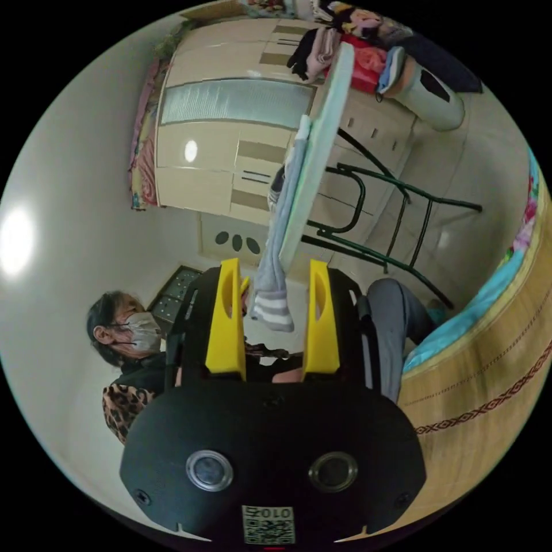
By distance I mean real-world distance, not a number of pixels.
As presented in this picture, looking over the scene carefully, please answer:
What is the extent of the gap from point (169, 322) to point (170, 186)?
6.713 ft

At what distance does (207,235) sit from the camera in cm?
278.9

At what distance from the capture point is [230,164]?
1.257m

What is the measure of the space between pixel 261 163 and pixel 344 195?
0.830 meters

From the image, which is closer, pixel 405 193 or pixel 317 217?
pixel 405 193

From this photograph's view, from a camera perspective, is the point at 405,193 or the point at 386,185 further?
the point at 386,185

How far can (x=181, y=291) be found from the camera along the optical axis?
2757 mm

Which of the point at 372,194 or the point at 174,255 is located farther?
the point at 174,255

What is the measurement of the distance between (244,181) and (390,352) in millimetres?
1660

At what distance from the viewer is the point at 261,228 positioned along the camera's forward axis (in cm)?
257.0

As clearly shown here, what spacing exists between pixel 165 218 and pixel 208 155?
1902 mm

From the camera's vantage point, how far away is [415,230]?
2.909ft

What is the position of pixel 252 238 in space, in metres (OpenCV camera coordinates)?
(-0.386, -0.759, 2.755)

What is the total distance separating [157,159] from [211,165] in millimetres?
725

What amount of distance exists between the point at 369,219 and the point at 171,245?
346.2 centimetres

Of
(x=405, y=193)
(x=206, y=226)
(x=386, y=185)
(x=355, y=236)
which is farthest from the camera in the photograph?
(x=206, y=226)

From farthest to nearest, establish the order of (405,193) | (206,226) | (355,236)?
1. (206,226)
2. (355,236)
3. (405,193)

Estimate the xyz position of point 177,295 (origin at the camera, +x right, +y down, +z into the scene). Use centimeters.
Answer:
(-180.2, 25.4, 268.6)

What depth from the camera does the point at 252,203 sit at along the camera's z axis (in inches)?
59.95

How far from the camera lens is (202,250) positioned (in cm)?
306.1

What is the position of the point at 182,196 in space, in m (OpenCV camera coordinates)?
(-1.052, -0.971, 1.515)

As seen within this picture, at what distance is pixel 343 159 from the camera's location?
3.630 feet

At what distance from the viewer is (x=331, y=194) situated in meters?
1.336
